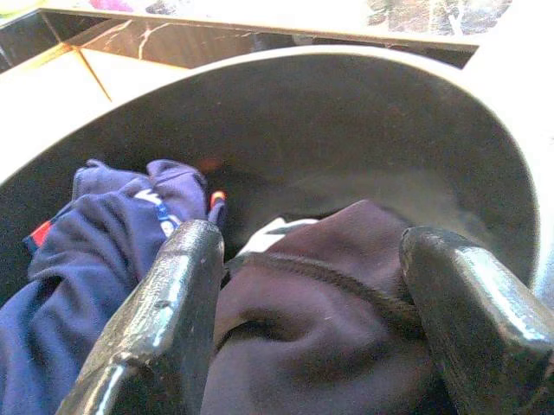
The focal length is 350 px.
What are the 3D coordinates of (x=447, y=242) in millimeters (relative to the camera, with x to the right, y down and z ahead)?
(38, 8, 81)

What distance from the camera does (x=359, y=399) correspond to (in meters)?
0.096

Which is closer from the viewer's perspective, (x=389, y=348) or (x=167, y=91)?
(x=389, y=348)

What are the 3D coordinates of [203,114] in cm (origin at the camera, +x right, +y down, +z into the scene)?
(-5.8, -6.9, 26.5)

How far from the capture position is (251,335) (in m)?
0.119

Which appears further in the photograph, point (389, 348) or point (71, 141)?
point (71, 141)

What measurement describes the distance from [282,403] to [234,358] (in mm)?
21

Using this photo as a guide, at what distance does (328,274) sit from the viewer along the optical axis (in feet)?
0.380

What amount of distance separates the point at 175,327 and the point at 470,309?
2.13 inches

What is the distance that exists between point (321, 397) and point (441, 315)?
4.4 cm

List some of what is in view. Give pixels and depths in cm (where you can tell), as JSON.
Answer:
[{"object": "navy blue garment", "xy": [79, 251]}, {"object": "dark maroon garment", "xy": [329, 295], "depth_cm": 11.1}]

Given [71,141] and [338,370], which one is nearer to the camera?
[338,370]

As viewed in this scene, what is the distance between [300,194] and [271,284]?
0.162 m

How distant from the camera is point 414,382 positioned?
92 mm

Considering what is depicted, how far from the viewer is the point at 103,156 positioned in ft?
0.877

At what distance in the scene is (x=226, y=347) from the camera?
120 millimetres

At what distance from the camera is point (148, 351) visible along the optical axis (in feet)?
0.186

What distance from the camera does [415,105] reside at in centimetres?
18.9
